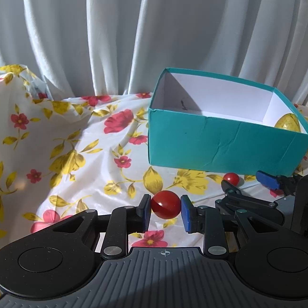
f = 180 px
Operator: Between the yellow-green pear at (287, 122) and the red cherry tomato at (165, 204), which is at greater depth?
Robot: the yellow-green pear
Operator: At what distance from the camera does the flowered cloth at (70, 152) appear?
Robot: 32.7 centimetres
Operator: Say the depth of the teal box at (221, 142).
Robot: 24.4 centimetres
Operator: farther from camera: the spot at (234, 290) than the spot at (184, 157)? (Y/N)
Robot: N
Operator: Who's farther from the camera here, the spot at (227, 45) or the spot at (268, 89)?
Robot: the spot at (227, 45)
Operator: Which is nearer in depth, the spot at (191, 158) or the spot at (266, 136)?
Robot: the spot at (266, 136)
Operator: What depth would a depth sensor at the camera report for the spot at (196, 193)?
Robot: 26.3 centimetres
